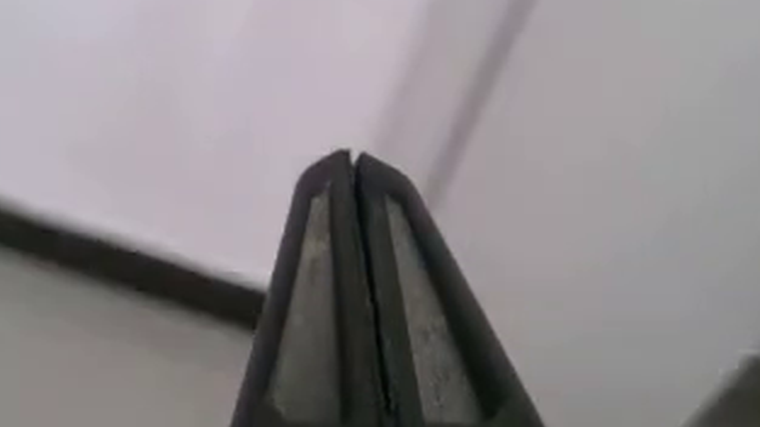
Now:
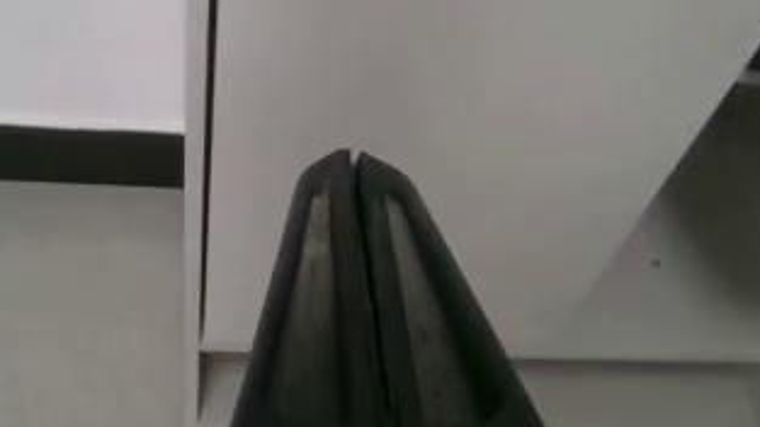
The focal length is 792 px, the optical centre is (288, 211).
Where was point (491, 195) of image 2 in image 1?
[578, 389]
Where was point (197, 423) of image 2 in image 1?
out of view
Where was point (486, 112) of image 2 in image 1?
[591, 324]
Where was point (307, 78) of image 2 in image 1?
[478, 269]
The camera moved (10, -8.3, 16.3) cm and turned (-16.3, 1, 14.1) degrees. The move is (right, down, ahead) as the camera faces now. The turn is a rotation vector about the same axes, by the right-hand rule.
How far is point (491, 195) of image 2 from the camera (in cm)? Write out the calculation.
In image 1: (578, 389)
Lens distortion: small
With the camera's turn undone = (578, 389) rotated by (16.3, -1, -14.1) degrees = (566, 90)
Parallax in y = 90 - 195 = -105 px
Pixels from centre = 90 - 211 = -121 px
Depth = (focal length × move down - pixels from centre × move ahead) / parallax = (792 × (-8.3) - (-121) × 16.3) / (-105) = (-6573.6 - (-1972.3)) / (-105) = -4601.3 / (-105) = 43.8 cm
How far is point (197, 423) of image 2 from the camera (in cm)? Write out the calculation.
In image 1: out of view, so can't triangulate
Depth ≈ 63.5 cm
